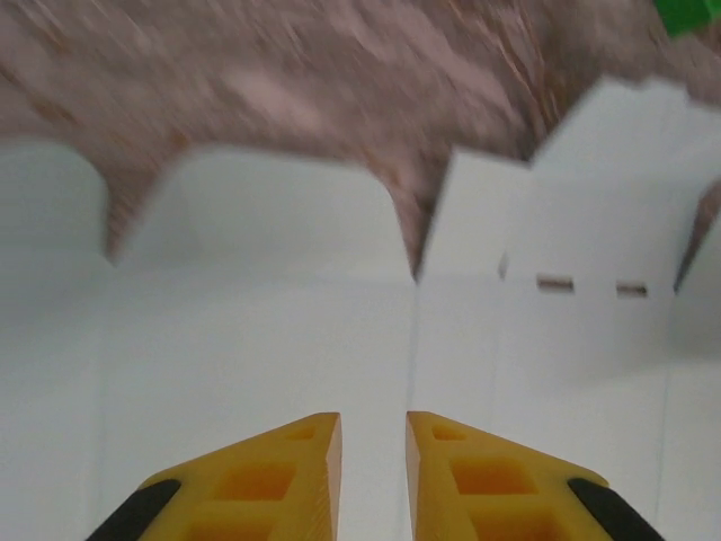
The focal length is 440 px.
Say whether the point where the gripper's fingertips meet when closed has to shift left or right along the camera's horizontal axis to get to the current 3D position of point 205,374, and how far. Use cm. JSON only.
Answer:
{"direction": "left", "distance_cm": 5.3}

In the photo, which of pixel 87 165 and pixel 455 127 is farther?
pixel 455 127

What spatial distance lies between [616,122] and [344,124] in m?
0.132

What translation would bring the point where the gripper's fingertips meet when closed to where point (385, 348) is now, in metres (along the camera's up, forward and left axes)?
(0.006, 0.071, -0.006)

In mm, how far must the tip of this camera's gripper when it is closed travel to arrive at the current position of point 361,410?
71

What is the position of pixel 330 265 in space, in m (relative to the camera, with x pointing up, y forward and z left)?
(0.002, 0.156, 0.012)

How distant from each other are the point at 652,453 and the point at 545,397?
7.8 cm

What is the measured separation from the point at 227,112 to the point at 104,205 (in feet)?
0.155

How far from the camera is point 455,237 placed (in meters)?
0.173

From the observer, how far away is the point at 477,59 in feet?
0.570

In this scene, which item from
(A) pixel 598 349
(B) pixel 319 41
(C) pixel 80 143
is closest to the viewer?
(C) pixel 80 143

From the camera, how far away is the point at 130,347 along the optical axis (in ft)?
0.440

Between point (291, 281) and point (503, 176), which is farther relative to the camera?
point (503, 176)

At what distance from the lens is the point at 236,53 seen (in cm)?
14.2

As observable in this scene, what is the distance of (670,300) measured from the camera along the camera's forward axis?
8.58 inches

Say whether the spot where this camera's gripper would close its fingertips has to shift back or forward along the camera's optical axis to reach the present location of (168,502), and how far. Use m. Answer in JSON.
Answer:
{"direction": "back", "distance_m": 0.034}

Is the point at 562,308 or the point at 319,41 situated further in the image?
the point at 562,308

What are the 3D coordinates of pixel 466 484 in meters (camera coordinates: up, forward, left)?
(-0.034, 0.070, -0.016)

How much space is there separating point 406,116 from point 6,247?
0.133m

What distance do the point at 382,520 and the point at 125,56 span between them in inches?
7.08

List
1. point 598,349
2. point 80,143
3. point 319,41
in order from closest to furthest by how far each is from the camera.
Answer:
1. point 80,143
2. point 319,41
3. point 598,349

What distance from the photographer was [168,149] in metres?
0.136

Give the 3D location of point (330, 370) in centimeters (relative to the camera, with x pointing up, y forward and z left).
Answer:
(-3.5, 15.7, 1.3)

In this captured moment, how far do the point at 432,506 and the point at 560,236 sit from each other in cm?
16.0

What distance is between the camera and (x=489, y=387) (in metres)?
0.181

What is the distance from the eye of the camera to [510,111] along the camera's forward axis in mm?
180

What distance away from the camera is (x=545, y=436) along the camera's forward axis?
0.192 m
